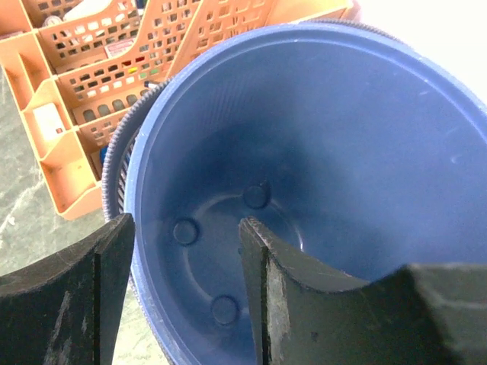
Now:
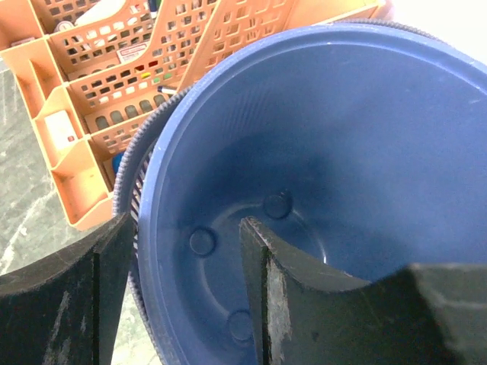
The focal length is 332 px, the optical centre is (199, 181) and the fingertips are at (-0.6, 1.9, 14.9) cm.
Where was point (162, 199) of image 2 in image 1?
[146, 190]
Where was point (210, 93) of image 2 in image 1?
[190, 84]
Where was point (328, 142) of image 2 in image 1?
[302, 134]
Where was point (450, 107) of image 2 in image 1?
[403, 99]
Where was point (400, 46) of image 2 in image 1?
[359, 44]
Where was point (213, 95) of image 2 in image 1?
[193, 86]
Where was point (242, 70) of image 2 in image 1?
[220, 62]
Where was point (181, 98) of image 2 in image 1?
[161, 89]
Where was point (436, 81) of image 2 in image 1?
[391, 75]
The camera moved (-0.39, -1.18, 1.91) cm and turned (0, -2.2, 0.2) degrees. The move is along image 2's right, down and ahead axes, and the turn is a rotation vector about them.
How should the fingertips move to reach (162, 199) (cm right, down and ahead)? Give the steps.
In image 1: (146, 190)
Lens distortion: small
With the camera's turn undone = (146, 190) rotated by (0, 2.2, -0.2) degrees = (159, 190)
Disparity in y = 190 - 199 = -9 px, too small to triangulate
Estimated depth ≈ 15.8 cm
Right of the camera = (x - centre x) * depth / focal length = (162 - 199) * 15.8 / 332 = -1.8 cm
Down from the camera = (y - centre y) * depth / focal length = (199 - 181) * 15.8 / 332 = 0.9 cm
From the fingertips = (right, down, depth) - fingertips = (-1.8, 0.9, 15.8) - (-0.6, 1.9, 14.9) = (-1.2, -1.0, 0.9) cm
Between the fingers? maybe
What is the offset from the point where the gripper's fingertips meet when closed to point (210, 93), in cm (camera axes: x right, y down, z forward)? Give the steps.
In image 1: (190, 84)
Lens distortion: small
With the camera's turn undone = (190, 84) rotated by (0, 2.2, -0.2) degrees = (202, 84)
Disparity in y = 84 - 93 = -9 px, too small to triangulate
Estimated depth ≈ 17.5 cm
Right of the camera = (x - centre x) * depth / focal length = (210 - 199) * 17.5 / 332 = 0.6 cm
Down from the camera = (y - centre y) * depth / focal length = (93 - 181) * 17.5 / 332 = -4.6 cm
From the fingertips = (right, down, depth) - fingertips = (0.6, -4.6, 17.5) - (-0.6, 1.9, 14.9) = (1.2, -6.5, 2.6) cm
Between the fingers? no
